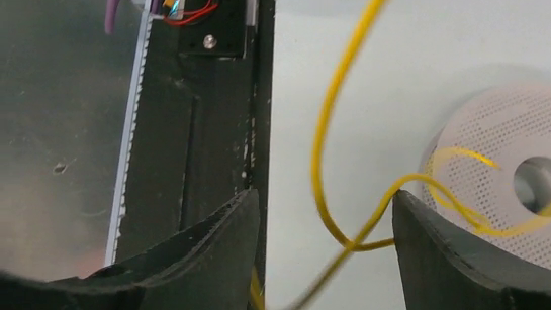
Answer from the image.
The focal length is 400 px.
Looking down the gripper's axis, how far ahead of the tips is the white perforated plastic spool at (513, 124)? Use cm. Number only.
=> 16.5
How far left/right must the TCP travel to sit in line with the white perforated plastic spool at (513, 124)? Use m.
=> right by 0.170
